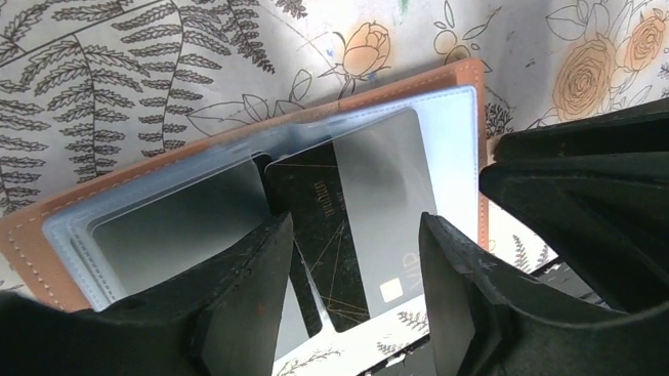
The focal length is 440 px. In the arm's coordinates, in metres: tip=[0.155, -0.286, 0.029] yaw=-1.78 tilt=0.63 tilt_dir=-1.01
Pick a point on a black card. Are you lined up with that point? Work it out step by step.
Black card: at (302, 175)
Spot straight below the gripper: (344, 211)
Gap right in the picture ≈ -0.015 m
Gap up in the picture ≈ 0.017 m
Picture right, in the arm's axes = (cos(yaw), sin(yaw)) = (cos(-1.78), sin(-1.78)) = (-0.208, -0.978)
Picture up, in the arm's axes = (-sin(yaw), cos(yaw)) = (0.978, -0.208)
Move = gap right * picture right + gap up * picture up = -0.015 * (-0.208, -0.978) + 0.017 * (0.978, -0.208) = (0.020, 0.011) m
New position = tip + move = (0.155, -0.286) + (0.020, 0.011) = (0.175, -0.275) m
Distance to move = sqrt(0.020^2 + 0.011^2) = 0.023 m
Lined up (within 0.02 m)? 0.023 >= 0.02, so no
